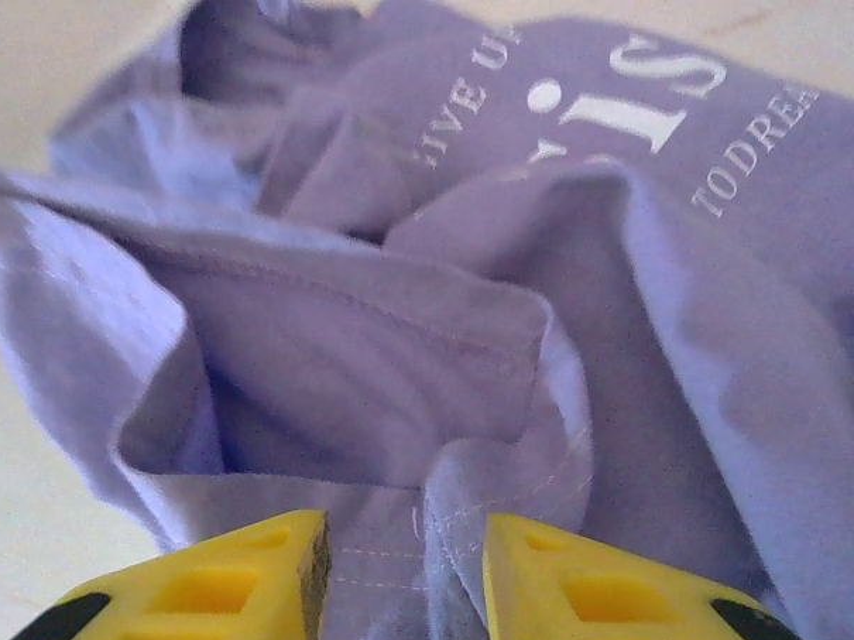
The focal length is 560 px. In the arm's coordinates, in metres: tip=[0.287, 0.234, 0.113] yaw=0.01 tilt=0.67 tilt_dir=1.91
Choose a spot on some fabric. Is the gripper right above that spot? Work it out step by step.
Fabric: pixel (412, 269)
Where the gripper would land: (430, 520)
Error right in the picture ≈ -0.003 m
Error up in the picture ≈ 0.053 m
Picture right, in the arm's axes = (cos(yaw), sin(yaw)) = (cos(0.01), sin(0.01)) = (1.000, 0.010)
Picture up, in the arm's axes = (-sin(yaw), cos(yaw)) = (-0.010, 1.000)
Move = error right * picture right + error up * picture up = -0.003 * (1.000, 0.010) + 0.053 * (-0.010, 1.000) = (-0.004, 0.053) m
New position = tip + move = (0.287, 0.234) + (-0.004, 0.053) = (0.283, 0.287) m
Distance to move = sqrt((-0.004)^2 + 0.053^2) = 0.053 m
Lined up (within 0.02 m)? 0.053 >= 0.02, so no
